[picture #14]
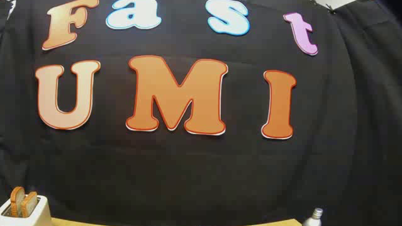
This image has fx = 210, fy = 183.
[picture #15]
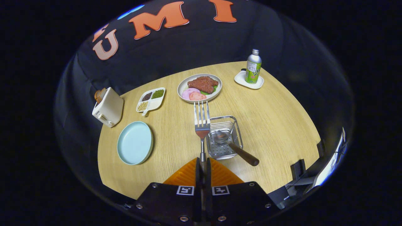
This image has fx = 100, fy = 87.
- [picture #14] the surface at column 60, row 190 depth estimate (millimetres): 645
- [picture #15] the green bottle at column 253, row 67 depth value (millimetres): 345
